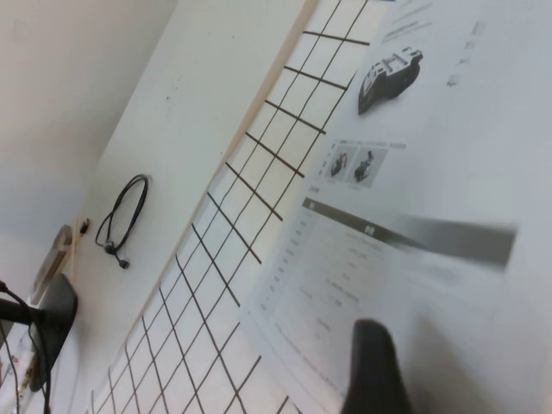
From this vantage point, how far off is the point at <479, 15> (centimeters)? Approximately 31.8 centimeters.
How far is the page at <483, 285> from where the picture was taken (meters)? Somewhere near 0.248 meters.
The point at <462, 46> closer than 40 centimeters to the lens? yep
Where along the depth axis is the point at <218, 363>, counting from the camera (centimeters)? 45.4 centimeters.
